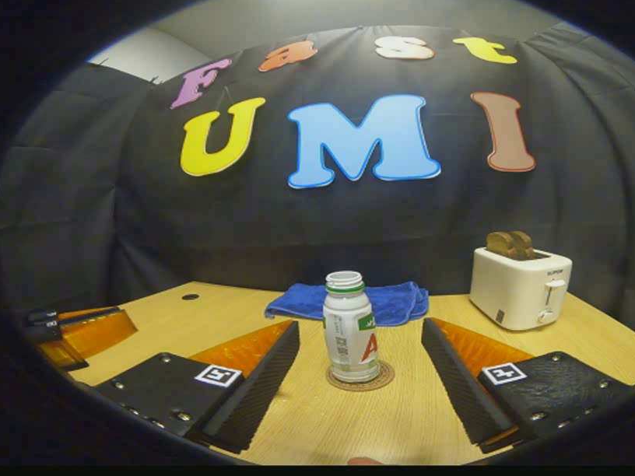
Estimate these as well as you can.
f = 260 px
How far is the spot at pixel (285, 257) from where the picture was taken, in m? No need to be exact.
Looks like 0.67 m.
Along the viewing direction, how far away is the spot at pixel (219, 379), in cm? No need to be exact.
The depth is 7 cm.
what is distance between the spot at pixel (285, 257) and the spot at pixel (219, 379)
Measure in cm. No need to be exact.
roughly 60 cm
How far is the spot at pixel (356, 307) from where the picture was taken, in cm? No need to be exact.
Somewhere near 26 cm.
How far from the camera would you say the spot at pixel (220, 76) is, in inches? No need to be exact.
The camera is 28 in from the spot at pixel (220, 76).
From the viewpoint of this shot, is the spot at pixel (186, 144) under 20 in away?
Nope
